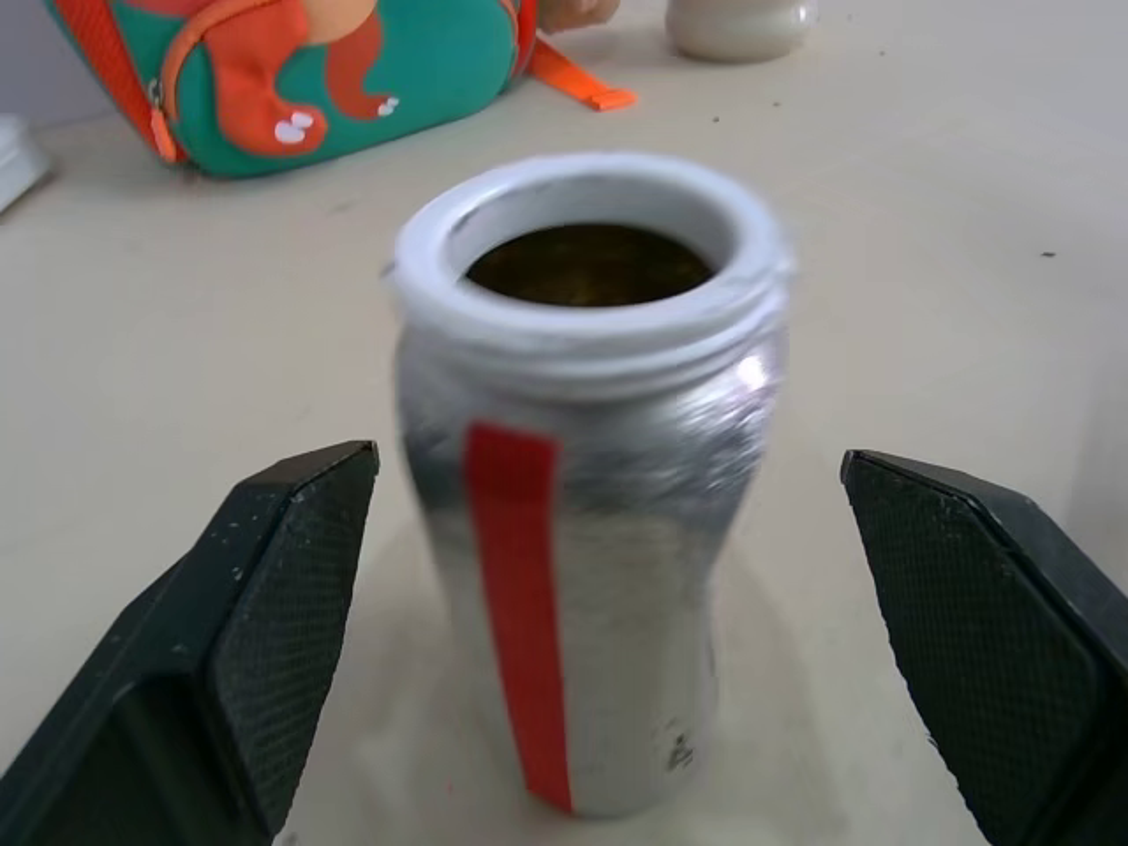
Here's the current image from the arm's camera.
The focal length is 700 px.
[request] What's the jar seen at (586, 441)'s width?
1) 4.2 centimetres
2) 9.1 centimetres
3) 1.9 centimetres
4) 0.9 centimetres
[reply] 1
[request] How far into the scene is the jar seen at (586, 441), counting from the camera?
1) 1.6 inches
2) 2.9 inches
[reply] 2
